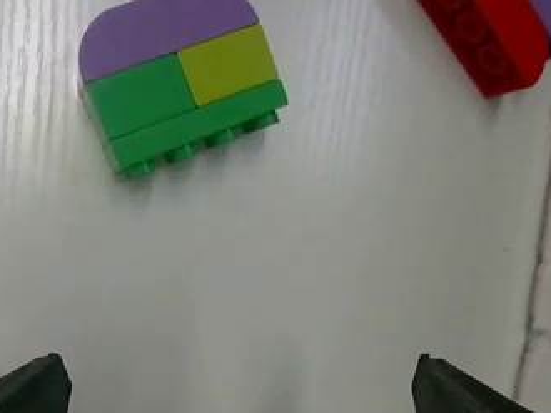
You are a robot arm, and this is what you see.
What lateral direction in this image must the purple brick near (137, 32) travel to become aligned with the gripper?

right

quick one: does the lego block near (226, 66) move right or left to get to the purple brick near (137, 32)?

left

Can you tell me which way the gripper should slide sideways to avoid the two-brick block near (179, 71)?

right

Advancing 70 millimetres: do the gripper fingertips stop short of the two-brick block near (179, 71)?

yep

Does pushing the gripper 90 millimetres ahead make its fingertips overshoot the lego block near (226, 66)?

nope

